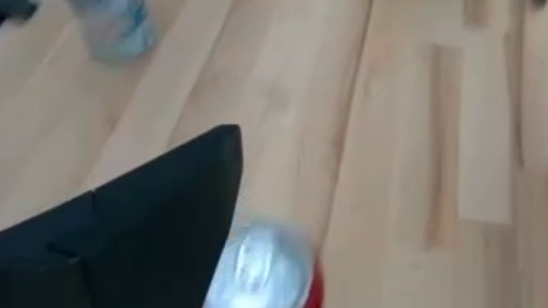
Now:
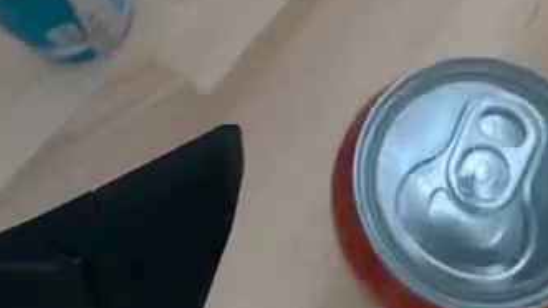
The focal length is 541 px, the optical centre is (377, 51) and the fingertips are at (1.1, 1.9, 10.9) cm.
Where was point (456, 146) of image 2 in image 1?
[237, 271]
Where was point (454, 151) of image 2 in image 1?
[237, 273]
